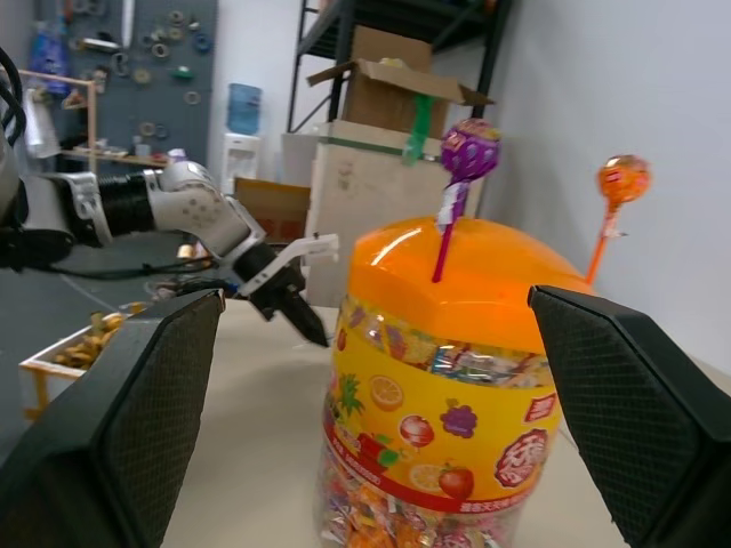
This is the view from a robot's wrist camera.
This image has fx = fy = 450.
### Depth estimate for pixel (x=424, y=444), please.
The camera is 0.232 meters from pixel (x=424, y=444).

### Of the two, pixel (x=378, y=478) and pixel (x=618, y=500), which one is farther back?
It's pixel (x=378, y=478).

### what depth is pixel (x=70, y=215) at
About 0.368 meters from the camera.

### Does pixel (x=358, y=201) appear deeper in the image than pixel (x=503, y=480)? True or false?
true

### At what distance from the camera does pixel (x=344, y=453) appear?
Its depth is about 0.262 meters.

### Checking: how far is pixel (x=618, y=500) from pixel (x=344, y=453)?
~0.210 meters

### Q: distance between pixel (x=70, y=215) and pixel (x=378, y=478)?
Just about 0.321 meters.

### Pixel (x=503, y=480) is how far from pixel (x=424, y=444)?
Around 0.050 meters.

